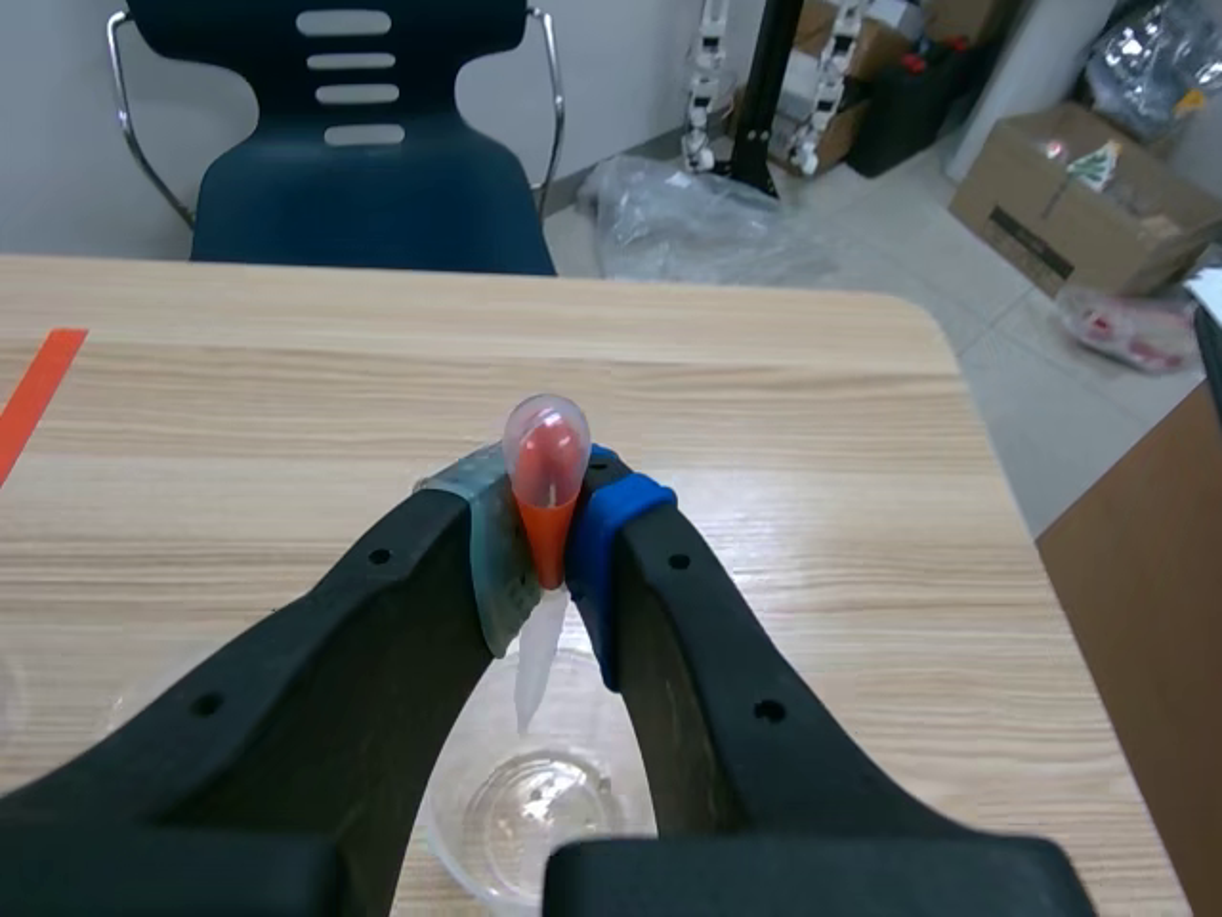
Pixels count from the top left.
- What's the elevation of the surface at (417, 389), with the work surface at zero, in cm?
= 0.0
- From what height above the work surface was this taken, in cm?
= 32.8
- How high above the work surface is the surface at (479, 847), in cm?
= 0.0
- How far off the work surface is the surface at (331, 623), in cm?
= 25.5
